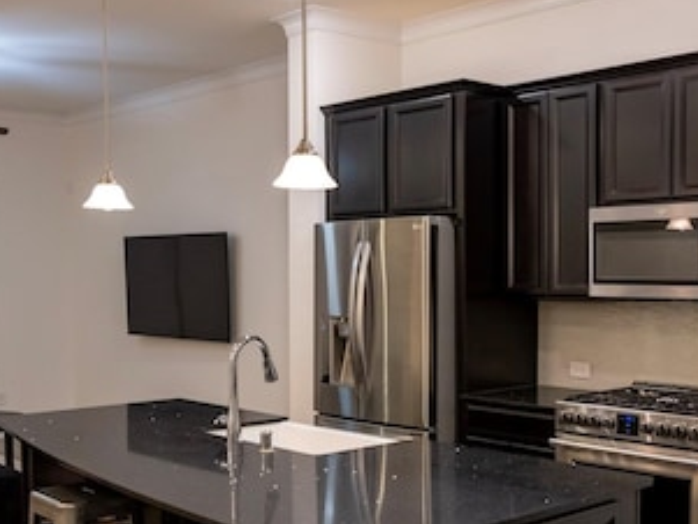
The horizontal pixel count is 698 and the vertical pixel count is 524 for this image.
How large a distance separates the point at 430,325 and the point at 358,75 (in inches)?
64.8

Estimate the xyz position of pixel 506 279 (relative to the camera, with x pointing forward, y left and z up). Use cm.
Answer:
(495, -79, -9)

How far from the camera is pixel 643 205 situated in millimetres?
4386

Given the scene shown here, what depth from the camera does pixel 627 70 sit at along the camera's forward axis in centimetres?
448

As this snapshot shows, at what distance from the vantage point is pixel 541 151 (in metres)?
4.85

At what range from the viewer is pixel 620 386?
4.83 metres

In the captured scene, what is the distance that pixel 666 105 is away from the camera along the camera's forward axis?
4.34 m

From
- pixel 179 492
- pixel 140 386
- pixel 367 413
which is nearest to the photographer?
pixel 179 492

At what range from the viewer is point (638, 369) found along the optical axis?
4.78 m

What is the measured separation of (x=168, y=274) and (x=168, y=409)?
11.2 feet

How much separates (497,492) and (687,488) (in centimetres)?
162

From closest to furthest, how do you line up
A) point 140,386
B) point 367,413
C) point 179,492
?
point 179,492
point 367,413
point 140,386

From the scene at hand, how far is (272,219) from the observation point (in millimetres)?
6786

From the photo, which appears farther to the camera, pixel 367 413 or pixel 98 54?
pixel 98 54

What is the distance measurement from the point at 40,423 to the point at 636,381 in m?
2.75

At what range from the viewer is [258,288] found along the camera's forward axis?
6.93 meters

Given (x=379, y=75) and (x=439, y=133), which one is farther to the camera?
(x=379, y=75)

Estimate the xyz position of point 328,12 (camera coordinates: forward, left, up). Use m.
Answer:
(5.43, 0.11, 1.33)

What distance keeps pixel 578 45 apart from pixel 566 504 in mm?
2972

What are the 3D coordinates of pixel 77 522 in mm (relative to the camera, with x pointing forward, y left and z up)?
(3277, 903, -870)

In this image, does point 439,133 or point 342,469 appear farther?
point 439,133

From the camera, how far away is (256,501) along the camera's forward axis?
260cm

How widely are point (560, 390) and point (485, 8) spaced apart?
206 centimetres
